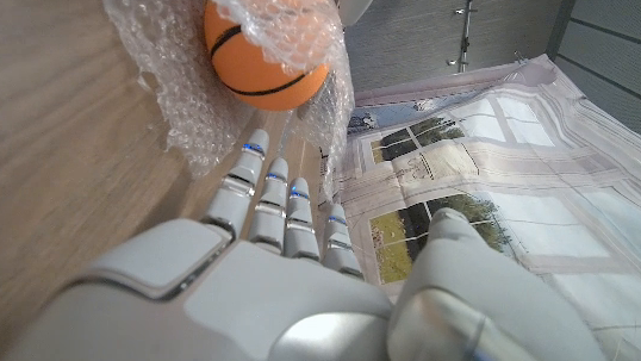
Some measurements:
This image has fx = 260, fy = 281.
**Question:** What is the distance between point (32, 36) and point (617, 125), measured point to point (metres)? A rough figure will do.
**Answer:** Straight line: 1.11 m.

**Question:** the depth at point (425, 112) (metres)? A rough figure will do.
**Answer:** Looks like 0.92 m.

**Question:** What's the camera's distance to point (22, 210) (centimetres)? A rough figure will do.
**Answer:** About 10 cm.

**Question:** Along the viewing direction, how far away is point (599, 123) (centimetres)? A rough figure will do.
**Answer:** Maybe 75 cm.

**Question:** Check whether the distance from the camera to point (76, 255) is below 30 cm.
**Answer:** yes

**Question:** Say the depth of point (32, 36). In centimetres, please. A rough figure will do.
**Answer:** That's 11 cm.

